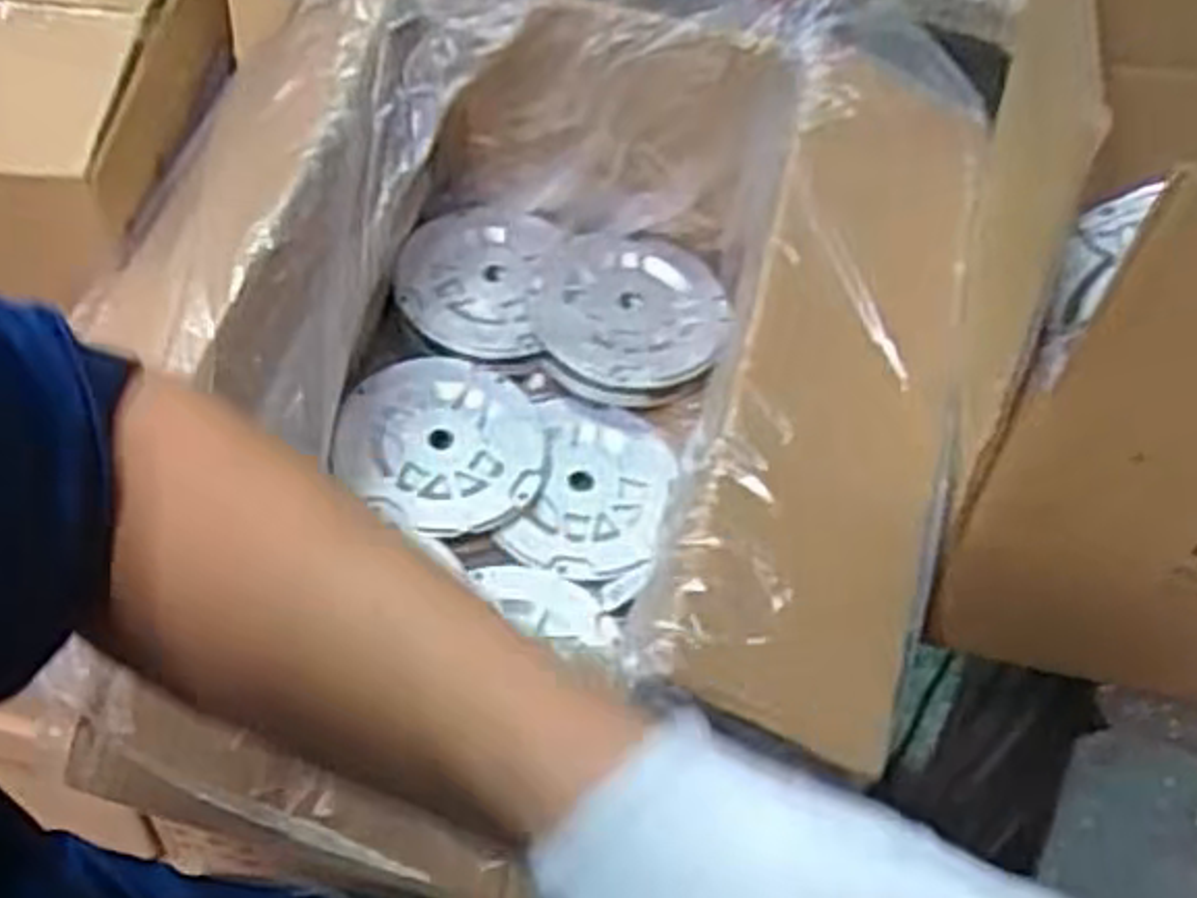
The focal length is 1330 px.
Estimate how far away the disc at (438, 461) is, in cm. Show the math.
Opposite edges: (331, 454), (548, 454)
True span ≈ 14.4 cm
Span in pixels = 548 − 331 = 217 px
Depth = focal length × true span / span in pixels = 1330 × 14.4 / 217 = 88.3 cm
